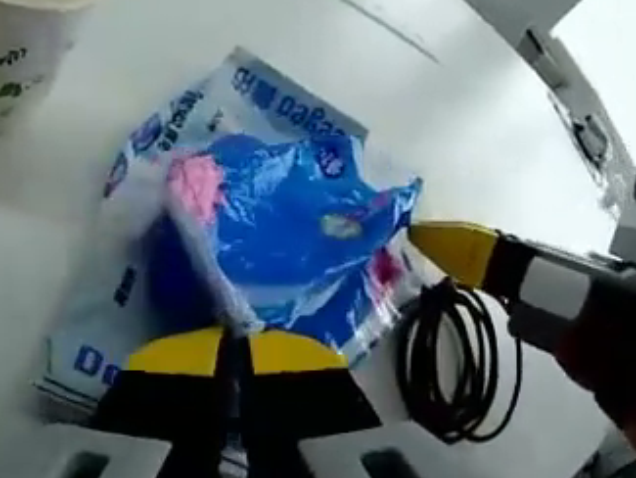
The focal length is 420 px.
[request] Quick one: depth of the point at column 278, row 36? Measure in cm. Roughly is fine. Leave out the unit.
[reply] 30
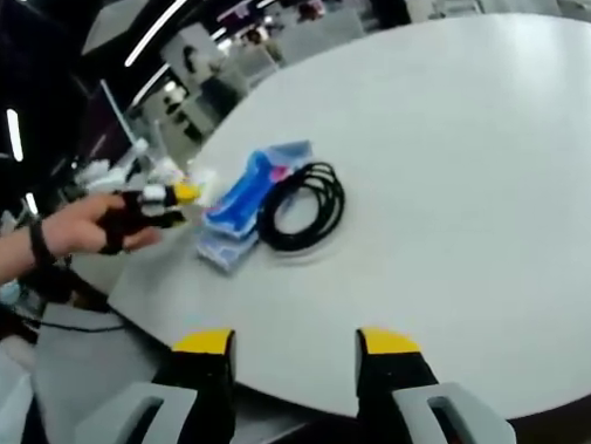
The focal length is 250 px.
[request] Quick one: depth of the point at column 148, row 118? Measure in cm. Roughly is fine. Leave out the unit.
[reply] 381
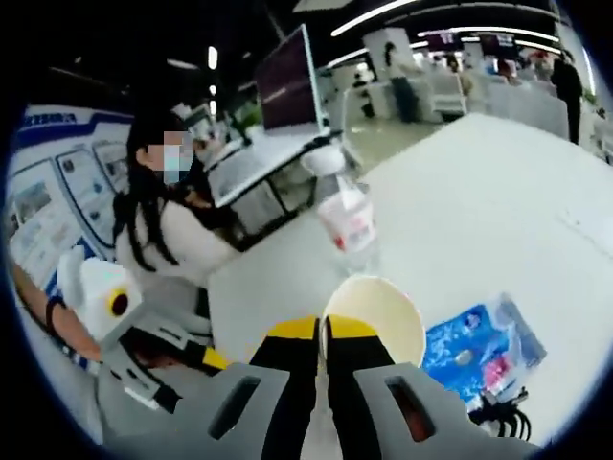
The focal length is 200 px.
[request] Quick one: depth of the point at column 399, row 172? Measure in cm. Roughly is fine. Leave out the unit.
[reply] 44
